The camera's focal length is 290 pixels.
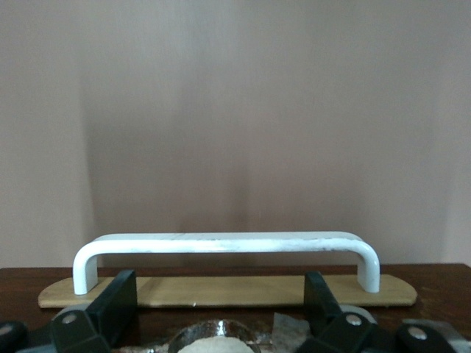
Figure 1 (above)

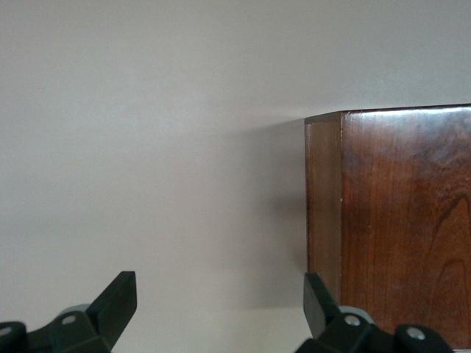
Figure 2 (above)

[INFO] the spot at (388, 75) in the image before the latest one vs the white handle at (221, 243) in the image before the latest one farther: the spot at (388, 75) in the image before the latest one
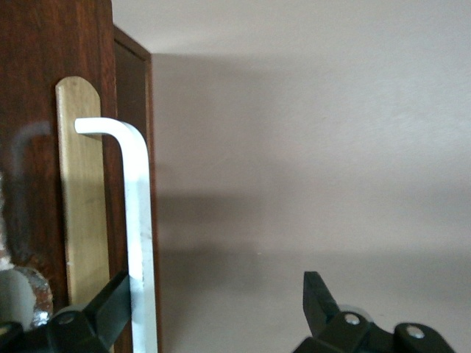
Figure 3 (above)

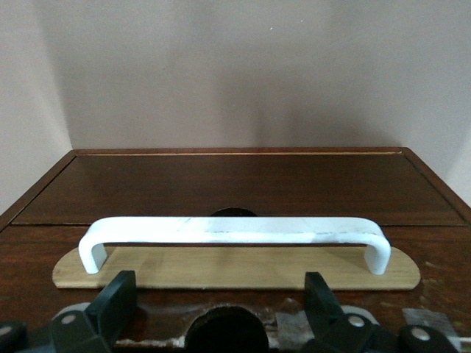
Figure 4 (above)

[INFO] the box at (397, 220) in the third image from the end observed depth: 37.4 cm
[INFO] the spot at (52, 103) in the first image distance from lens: 28.5 cm
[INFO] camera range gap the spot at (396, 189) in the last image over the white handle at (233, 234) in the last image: 9.0 cm
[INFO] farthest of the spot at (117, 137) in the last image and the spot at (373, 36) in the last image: the spot at (117, 137) in the last image
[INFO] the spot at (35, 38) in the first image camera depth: 27.2 cm
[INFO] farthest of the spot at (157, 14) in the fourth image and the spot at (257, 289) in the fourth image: the spot at (157, 14) in the fourth image
